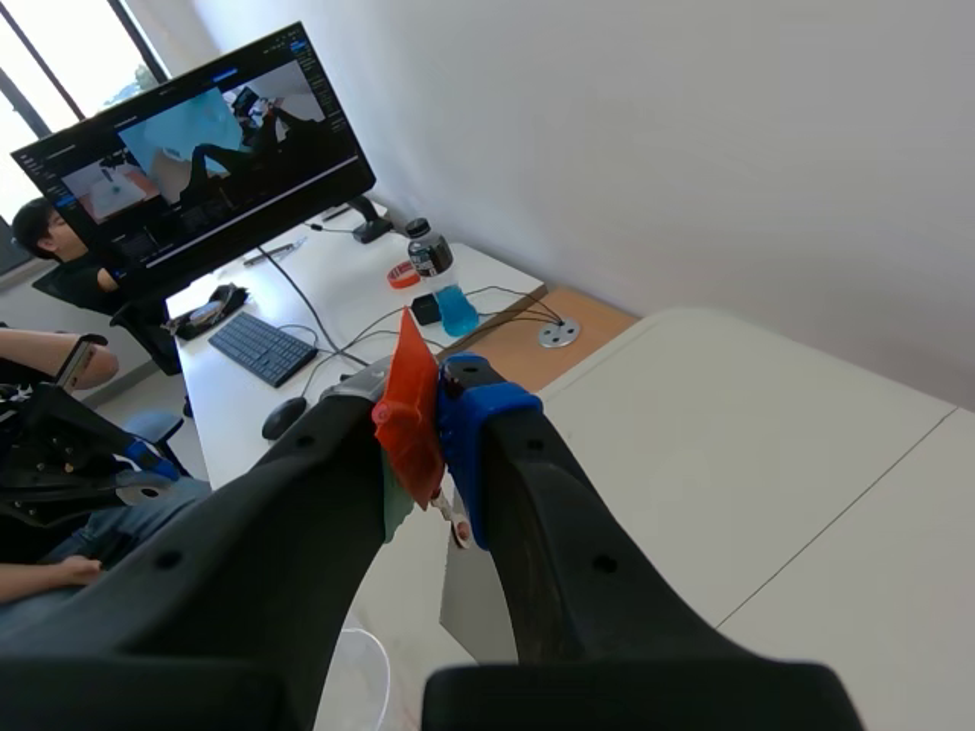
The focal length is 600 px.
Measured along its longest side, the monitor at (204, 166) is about 59.8 cm.
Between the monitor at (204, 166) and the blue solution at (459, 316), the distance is 64.9 cm.
